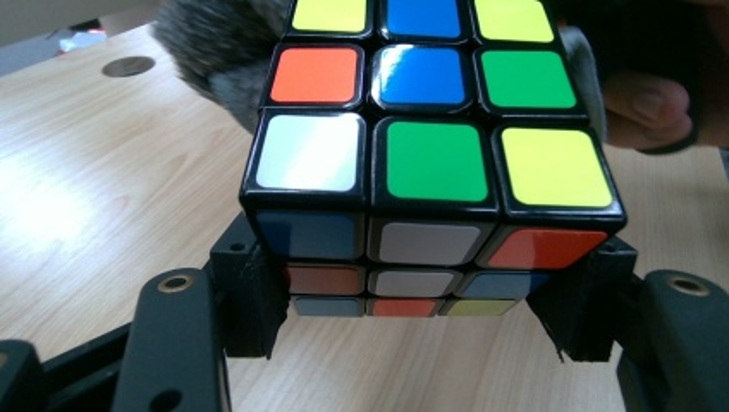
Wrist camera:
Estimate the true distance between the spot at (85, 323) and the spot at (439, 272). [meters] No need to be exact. 0.19 m.
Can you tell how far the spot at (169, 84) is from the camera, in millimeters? 347 mm.
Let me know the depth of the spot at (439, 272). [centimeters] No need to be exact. 7 cm.
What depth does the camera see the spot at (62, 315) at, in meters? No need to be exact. 0.18 m.
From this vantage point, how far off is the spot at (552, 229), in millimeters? 51 mm.
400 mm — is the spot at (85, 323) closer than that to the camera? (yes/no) Yes.
